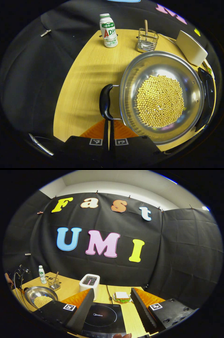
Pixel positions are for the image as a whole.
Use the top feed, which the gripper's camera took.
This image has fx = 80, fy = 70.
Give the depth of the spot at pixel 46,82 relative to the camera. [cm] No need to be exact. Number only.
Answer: 40
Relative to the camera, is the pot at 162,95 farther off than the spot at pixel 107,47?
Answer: No
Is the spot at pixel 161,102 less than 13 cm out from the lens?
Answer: No
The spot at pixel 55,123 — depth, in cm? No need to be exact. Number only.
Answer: 17
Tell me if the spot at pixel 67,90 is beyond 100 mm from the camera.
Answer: Yes
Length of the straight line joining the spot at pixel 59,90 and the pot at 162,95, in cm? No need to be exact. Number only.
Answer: 70
